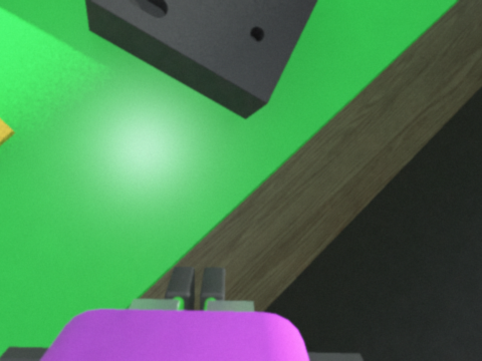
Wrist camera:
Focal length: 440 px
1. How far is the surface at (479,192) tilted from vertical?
0 degrees
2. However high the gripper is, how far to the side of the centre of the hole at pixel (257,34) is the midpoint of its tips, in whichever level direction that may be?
7 inches
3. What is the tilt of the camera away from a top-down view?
17 degrees
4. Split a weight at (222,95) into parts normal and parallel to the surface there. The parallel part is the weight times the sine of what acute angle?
90 degrees
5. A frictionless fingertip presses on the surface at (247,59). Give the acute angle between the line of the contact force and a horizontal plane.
90 degrees
